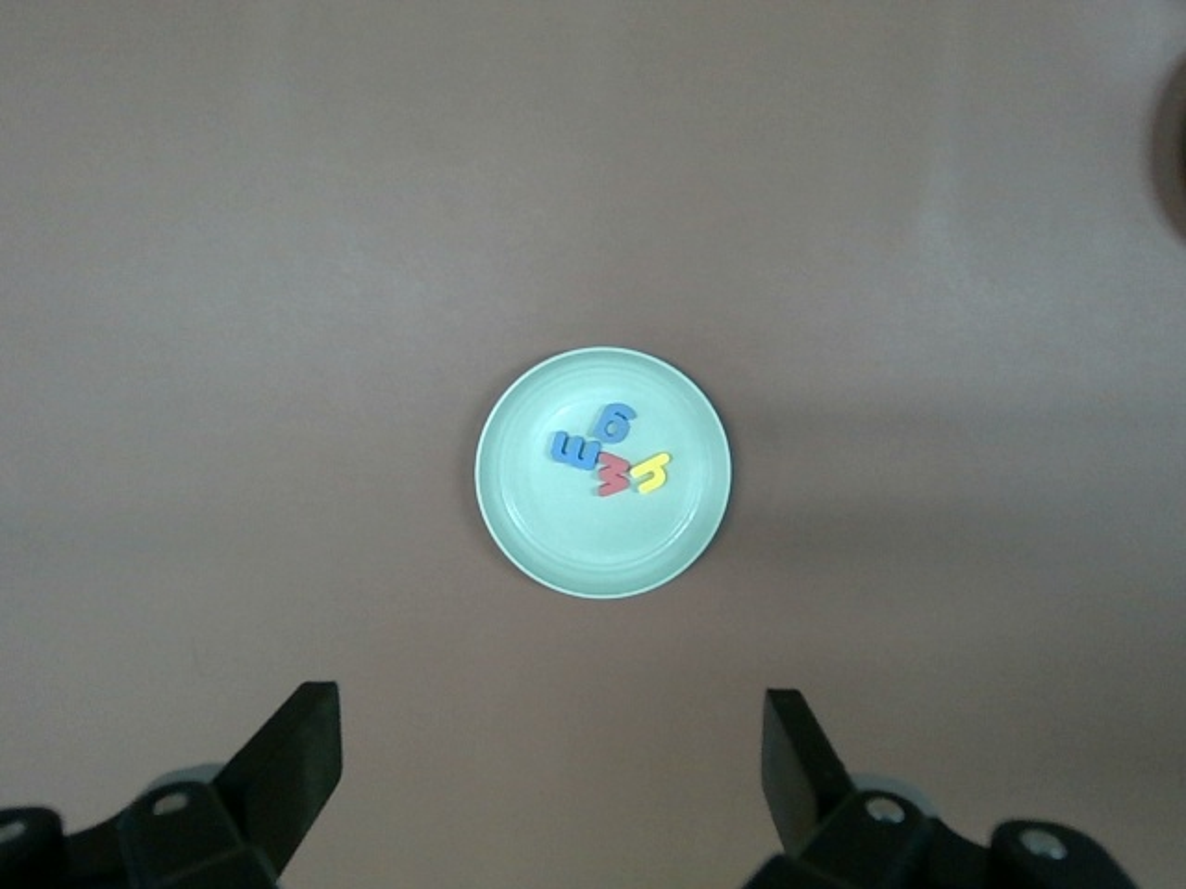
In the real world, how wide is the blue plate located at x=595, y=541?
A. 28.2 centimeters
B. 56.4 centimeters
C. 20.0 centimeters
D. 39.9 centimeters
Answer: C
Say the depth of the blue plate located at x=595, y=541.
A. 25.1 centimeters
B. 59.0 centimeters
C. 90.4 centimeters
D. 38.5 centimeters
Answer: B
